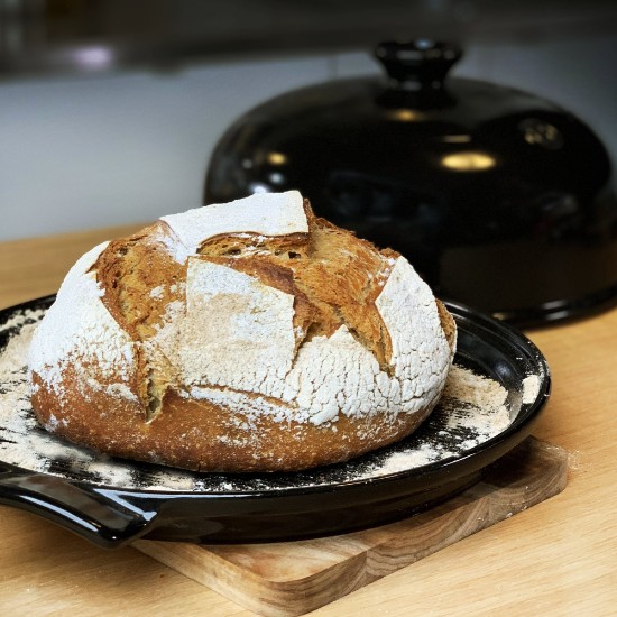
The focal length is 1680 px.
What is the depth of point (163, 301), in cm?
90.4
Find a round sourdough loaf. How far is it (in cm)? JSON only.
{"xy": [241, 342], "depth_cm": 88.3}
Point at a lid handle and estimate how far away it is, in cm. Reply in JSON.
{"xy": [417, 63], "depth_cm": 120.2}
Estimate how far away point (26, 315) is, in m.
1.050
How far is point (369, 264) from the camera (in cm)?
95.2
